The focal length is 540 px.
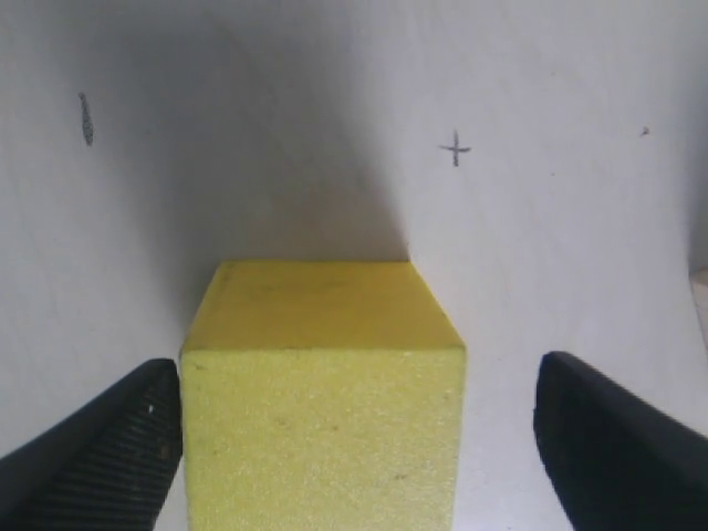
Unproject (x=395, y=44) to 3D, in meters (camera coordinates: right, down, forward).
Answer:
(0.012, -0.057, 0.157)

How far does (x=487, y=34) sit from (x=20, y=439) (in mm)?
192

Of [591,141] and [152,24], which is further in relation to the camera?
[591,141]

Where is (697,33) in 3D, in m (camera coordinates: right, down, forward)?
(0.103, -0.063, 0.165)

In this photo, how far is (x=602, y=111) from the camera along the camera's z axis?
16.8 centimetres

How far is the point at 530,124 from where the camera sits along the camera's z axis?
167 mm

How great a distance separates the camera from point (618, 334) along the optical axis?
0.189 metres

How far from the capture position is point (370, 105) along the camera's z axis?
16.0 cm

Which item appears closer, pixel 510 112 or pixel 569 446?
pixel 569 446

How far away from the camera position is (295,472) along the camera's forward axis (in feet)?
0.390

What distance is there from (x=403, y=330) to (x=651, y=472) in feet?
0.184

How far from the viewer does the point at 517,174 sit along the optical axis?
170 millimetres

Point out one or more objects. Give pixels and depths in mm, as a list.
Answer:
- yellow cube [323, 426]: 117 mm

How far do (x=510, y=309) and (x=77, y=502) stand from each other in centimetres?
14.2

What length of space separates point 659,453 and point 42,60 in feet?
0.546

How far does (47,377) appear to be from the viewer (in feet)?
0.567

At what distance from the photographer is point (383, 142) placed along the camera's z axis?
163 mm

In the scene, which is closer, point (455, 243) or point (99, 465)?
point (99, 465)
